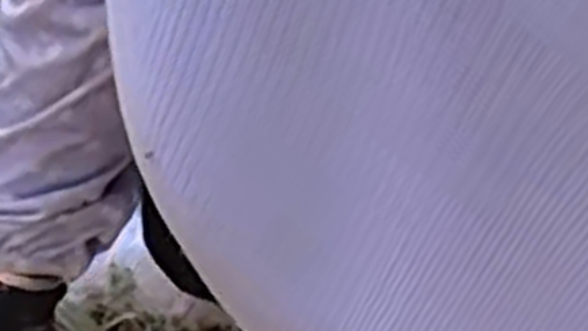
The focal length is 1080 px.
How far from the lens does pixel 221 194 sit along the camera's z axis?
0.30 m

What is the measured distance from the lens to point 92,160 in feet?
1.65

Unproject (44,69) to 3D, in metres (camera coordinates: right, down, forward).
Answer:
(-0.111, -0.042, 0.469)

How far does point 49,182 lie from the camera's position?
492 millimetres

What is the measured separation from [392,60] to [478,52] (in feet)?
0.07

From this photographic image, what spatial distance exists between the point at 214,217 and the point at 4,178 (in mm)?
212

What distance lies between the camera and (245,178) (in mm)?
298

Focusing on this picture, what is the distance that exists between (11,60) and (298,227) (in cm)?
23.1

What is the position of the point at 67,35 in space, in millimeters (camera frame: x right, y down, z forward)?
(-98, -56, 459)

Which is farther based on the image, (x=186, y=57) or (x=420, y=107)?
(x=186, y=57)

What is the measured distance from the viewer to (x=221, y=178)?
0.30m

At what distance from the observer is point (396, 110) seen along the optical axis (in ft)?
0.88

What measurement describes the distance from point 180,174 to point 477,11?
10.3 cm

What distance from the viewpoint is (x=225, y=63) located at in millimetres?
291

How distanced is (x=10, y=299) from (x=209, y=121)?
0.25 m

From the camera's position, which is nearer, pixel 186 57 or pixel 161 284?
pixel 186 57

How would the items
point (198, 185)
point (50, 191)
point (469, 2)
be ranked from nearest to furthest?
point (469, 2)
point (198, 185)
point (50, 191)

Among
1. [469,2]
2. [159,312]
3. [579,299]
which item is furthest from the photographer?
[159,312]

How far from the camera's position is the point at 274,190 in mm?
295

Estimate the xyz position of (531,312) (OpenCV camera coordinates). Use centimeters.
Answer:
(6.0, 3.7, 27.9)

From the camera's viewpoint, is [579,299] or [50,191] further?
[50,191]

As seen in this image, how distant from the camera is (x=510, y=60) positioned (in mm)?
249

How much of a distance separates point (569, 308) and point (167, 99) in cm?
12.1
